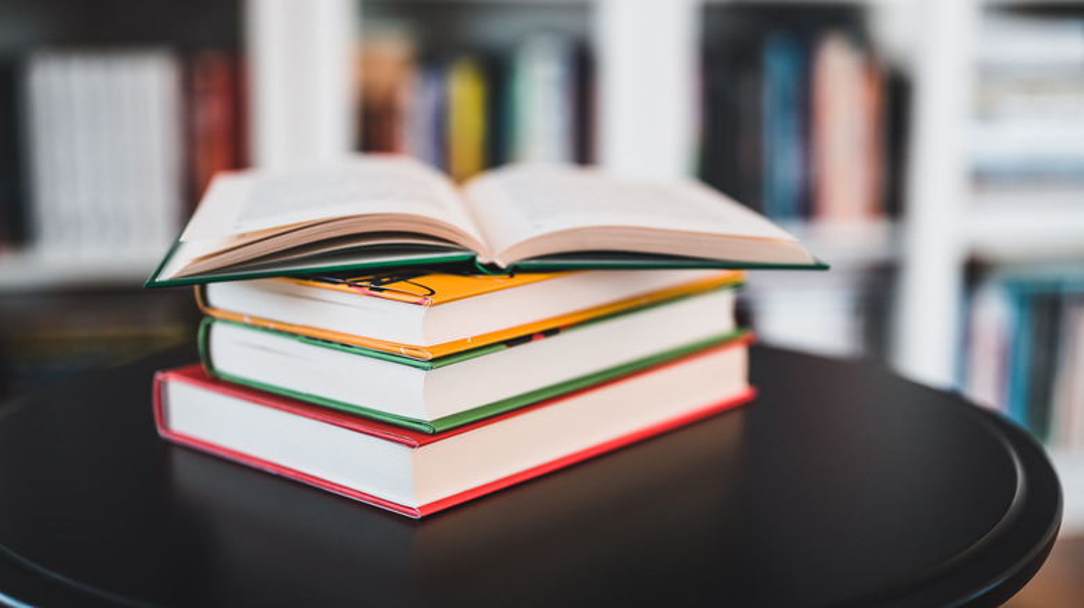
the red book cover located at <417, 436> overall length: 23.2 cm
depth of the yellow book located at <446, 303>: 55.6 cm
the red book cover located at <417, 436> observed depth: 55.0 cm
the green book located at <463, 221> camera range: 61.2 cm
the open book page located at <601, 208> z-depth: 61.7 cm
